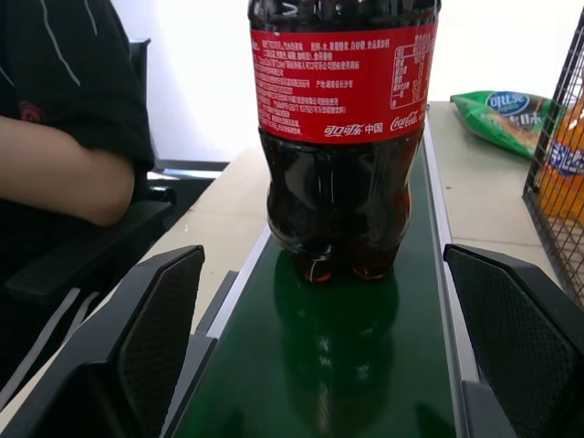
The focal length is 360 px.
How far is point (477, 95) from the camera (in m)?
0.487
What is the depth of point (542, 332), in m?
0.062
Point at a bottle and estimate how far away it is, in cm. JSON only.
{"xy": [341, 66], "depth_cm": 10.3}
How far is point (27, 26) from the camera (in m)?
0.386
